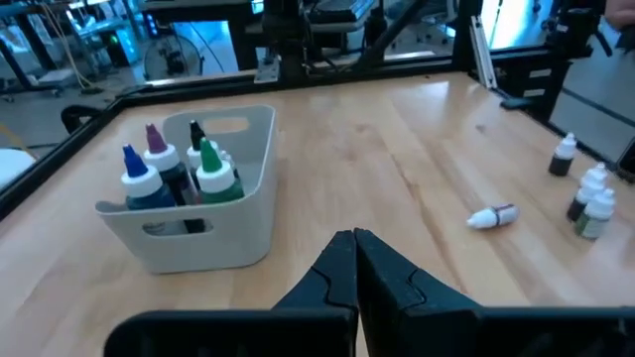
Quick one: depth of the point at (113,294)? 11.2 in
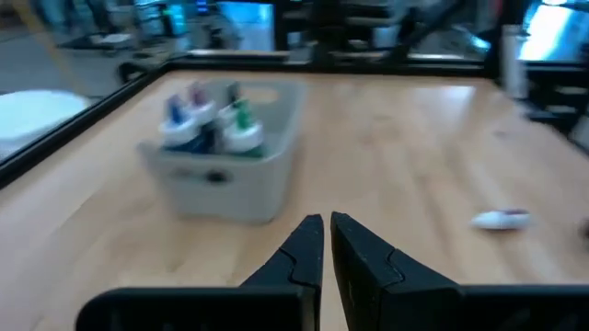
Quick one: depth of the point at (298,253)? 2.9 in
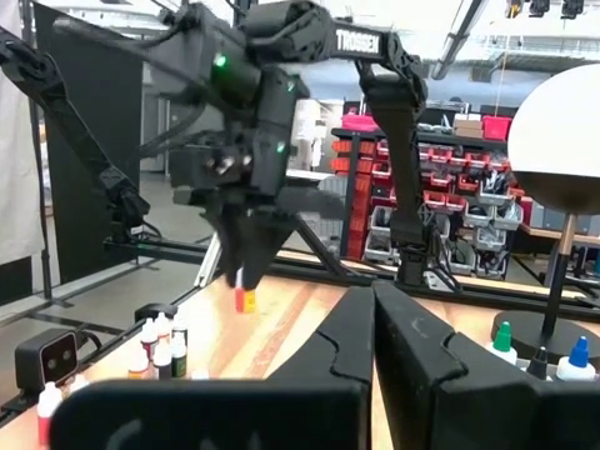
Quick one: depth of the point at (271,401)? 1.4 in
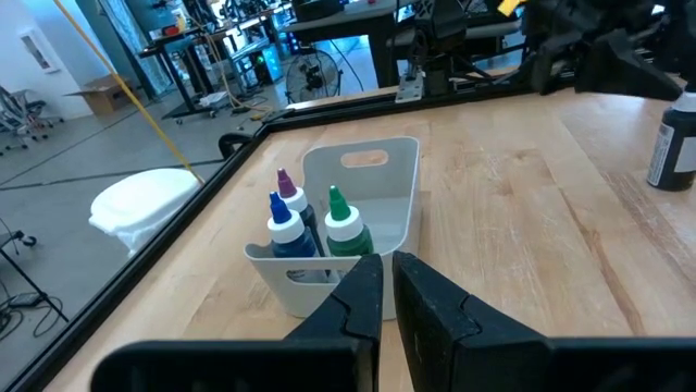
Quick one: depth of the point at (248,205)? 21.5 in
